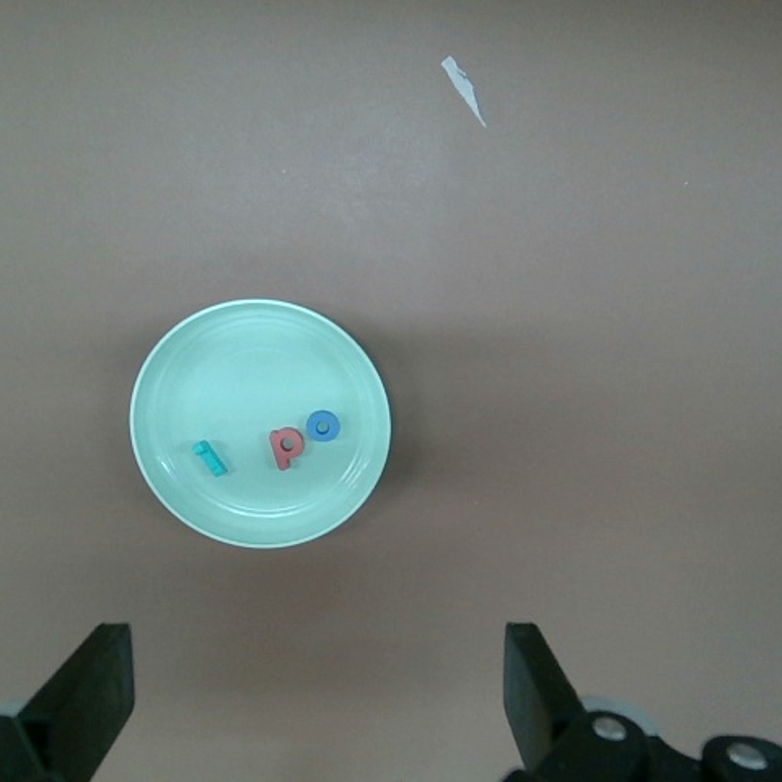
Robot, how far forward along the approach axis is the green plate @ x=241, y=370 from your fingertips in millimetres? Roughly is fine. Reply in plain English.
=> The green plate @ x=241, y=370 lies ahead of the gripper tips, along the gripper axis, by 335 mm.
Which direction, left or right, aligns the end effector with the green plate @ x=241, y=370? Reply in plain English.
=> Relative to the gripper, the green plate @ x=241, y=370 is on the left.
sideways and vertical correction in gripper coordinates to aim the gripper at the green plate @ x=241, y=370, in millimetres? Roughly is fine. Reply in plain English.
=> Aligning the claw with the green plate @ x=241, y=370 in the end effector's frame takes 82 mm to the left and 54 mm up.
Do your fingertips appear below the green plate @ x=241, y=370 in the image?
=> Yes.
